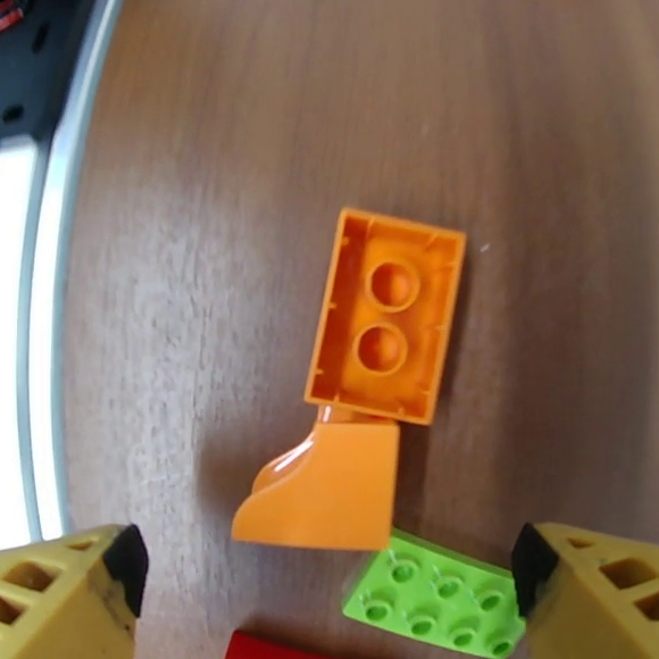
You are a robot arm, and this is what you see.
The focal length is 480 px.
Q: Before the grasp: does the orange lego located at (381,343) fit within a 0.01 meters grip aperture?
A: no
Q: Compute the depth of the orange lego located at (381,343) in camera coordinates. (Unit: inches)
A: about 4.7 inches
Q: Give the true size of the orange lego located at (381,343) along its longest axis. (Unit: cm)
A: about 4.8 centimeters
